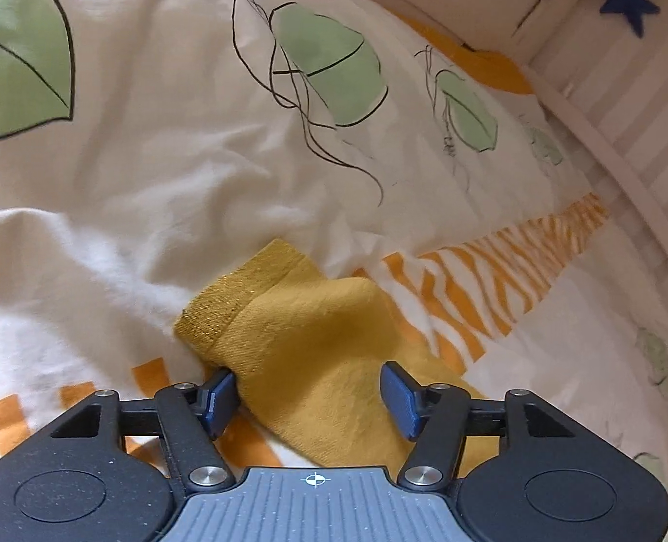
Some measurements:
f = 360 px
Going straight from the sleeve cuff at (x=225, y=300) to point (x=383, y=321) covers 8 cm.
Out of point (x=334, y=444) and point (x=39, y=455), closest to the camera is point (x=39, y=455).
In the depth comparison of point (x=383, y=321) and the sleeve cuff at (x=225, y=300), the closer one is the sleeve cuff at (x=225, y=300).
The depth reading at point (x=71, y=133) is 12 cm.
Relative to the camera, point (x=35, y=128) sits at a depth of 11 cm.
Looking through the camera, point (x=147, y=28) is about 13 cm away.
